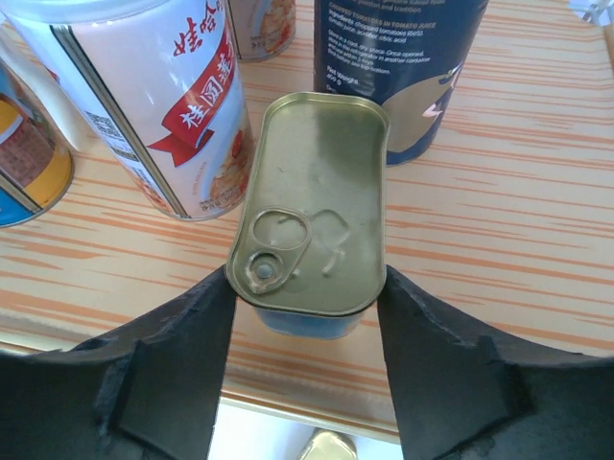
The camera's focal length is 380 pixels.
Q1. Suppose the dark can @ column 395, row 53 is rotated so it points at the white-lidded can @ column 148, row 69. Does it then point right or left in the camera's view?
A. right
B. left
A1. B

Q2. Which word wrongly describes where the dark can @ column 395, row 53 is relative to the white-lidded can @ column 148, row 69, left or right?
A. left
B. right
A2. A

